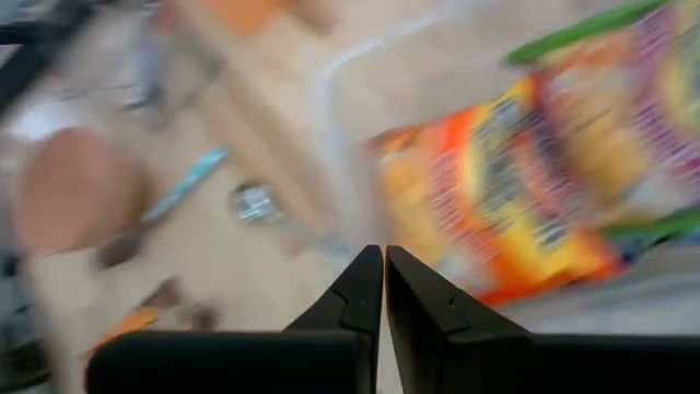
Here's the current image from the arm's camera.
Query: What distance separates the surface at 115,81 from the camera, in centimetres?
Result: About 52.0 centimetres
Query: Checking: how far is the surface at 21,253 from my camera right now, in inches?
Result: About 19.5 inches
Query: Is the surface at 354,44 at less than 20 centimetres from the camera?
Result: Nope
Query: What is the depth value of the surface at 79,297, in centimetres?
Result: About 44.6 centimetres
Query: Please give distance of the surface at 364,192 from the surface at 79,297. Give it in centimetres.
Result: About 39.2 centimetres
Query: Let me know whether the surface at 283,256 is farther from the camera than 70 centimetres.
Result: Nope
